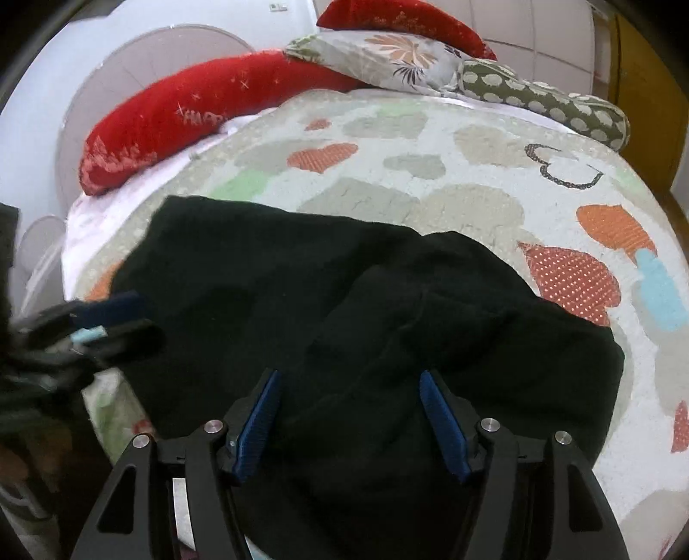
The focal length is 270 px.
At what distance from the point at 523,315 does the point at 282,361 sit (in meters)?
0.124

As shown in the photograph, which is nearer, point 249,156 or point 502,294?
point 502,294

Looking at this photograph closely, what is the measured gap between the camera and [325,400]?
0.366 feet

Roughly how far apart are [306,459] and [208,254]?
0.158 metres

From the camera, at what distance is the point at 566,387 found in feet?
0.303

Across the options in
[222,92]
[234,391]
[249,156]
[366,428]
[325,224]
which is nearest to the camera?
[366,428]

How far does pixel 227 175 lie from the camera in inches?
12.67

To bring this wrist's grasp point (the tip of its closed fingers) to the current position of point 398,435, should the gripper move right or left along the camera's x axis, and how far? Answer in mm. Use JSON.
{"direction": "right", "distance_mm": 21}

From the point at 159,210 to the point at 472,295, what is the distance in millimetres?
297

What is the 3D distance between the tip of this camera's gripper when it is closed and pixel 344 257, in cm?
6.5

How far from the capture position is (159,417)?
0.126m

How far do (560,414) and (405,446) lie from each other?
0.262 ft

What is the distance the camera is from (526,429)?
9.2 centimetres

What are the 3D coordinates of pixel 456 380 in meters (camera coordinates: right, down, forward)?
(0.050, 0.034, 0.110)

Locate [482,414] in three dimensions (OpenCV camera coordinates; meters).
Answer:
(0.062, 0.049, 0.102)

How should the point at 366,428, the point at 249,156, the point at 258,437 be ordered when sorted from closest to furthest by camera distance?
1. the point at 258,437
2. the point at 366,428
3. the point at 249,156

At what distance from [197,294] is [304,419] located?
0.116 meters

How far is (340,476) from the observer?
9.4cm

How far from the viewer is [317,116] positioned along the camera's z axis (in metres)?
0.389

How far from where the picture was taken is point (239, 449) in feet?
0.216

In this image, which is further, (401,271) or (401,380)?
(401,271)

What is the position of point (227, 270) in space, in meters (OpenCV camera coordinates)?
(-0.081, -0.024, 0.168)

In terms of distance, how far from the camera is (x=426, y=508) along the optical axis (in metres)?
0.083

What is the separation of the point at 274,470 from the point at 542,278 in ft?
0.644

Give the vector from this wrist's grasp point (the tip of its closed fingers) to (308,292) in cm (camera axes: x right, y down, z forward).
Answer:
(-2.1, -4.4, 1.4)

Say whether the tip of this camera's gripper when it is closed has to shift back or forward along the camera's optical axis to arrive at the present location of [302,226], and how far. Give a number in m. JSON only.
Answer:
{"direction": "forward", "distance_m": 0.036}
